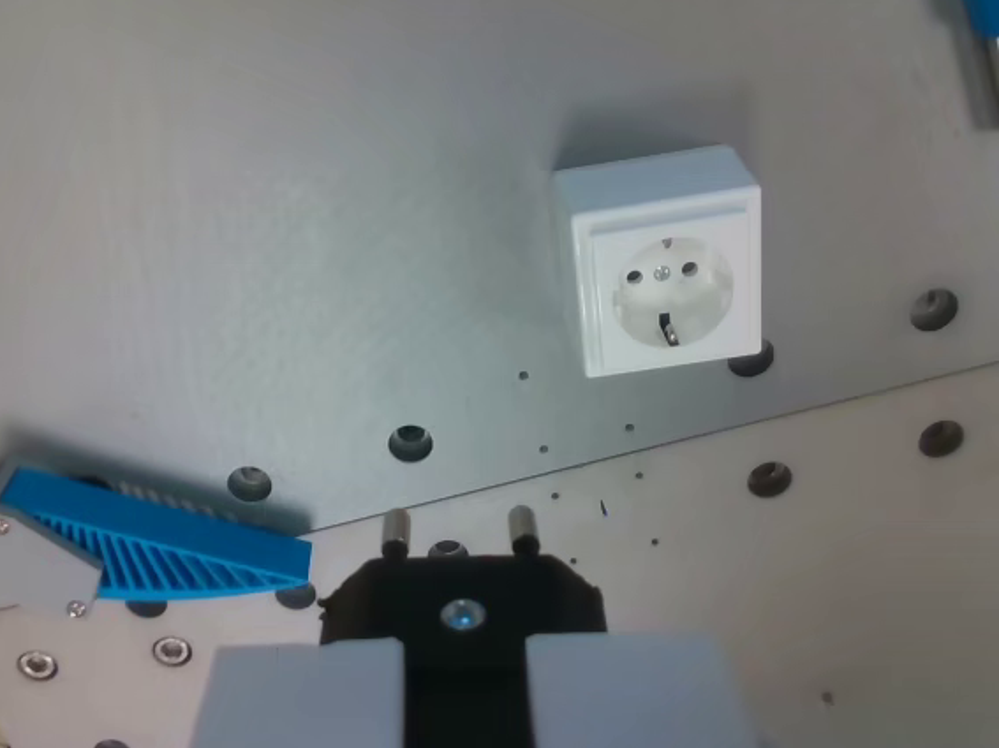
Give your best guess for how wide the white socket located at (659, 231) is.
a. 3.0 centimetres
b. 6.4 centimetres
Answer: b.
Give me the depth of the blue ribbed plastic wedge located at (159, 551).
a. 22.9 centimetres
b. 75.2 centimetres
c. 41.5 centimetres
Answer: c.
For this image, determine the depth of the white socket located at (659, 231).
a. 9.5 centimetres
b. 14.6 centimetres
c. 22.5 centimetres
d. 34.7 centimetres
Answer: d.
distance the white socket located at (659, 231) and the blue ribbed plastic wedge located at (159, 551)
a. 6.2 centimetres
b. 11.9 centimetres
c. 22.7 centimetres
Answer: c.
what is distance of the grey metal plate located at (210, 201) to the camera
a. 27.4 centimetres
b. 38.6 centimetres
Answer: b.
